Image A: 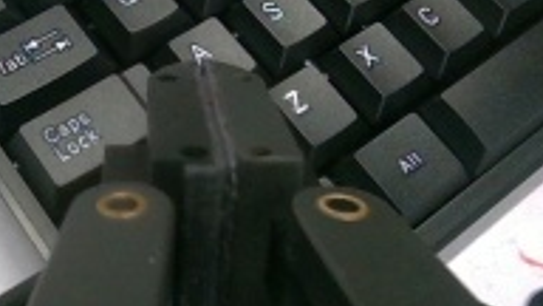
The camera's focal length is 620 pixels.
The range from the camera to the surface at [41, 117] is 10.5 cm.
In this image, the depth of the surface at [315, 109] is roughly 12.0 cm.
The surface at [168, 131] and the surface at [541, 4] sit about 10.3 cm from each other.
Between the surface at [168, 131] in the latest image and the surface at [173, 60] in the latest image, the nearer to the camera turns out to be the surface at [168, 131] in the latest image.
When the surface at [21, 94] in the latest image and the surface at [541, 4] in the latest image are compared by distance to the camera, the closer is the surface at [21, 94] in the latest image.
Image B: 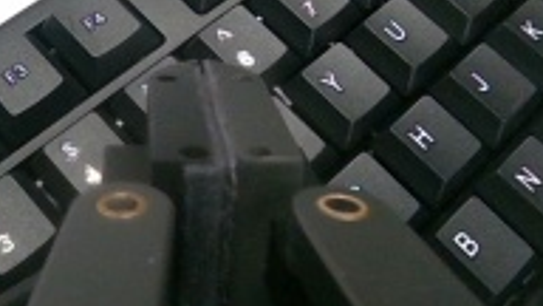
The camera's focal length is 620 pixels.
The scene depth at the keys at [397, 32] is 13.0 cm.
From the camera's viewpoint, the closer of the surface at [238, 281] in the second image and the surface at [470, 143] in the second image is the surface at [238, 281] in the second image.
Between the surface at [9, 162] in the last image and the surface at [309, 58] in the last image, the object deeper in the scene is the surface at [309, 58] in the last image.
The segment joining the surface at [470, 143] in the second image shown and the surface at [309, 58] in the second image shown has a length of 3.4 cm.
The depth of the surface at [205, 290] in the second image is 8.6 cm.
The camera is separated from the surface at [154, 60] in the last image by 11.9 cm.
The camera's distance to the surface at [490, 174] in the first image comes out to 12.9 cm.
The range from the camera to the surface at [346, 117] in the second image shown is 11.9 cm.
